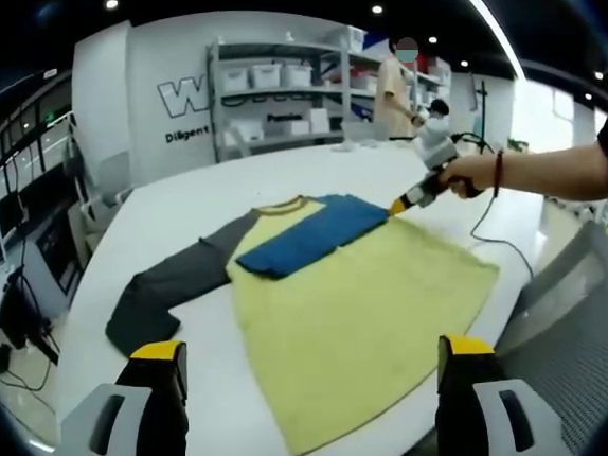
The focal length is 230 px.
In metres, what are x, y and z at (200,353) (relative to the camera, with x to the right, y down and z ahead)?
(-0.111, 0.131, 0.193)

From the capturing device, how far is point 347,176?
69.3 cm

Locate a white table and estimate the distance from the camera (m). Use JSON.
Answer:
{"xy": [209, 196], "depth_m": 0.610}

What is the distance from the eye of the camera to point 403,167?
814mm

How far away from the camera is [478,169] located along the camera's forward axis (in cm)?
26.2

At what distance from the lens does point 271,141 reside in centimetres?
220.4

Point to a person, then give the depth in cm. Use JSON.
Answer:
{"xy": [394, 85], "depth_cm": 141.7}

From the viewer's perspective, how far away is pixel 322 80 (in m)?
2.697

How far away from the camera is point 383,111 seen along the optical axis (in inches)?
59.93

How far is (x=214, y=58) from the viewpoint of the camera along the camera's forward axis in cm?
151.0

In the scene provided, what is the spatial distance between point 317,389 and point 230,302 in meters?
0.152

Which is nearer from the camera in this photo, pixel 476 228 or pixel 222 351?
pixel 222 351

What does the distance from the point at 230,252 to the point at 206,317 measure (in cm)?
13.0

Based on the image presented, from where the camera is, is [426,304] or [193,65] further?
[193,65]

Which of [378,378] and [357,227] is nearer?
[378,378]

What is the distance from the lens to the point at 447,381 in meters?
0.060

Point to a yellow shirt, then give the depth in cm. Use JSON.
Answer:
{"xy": [357, 313], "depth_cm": 23.5}

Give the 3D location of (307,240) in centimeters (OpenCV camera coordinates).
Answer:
(0.6, 2.0, 36.4)

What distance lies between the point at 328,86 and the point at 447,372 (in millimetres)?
2927

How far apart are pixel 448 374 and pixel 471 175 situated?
32.9 cm
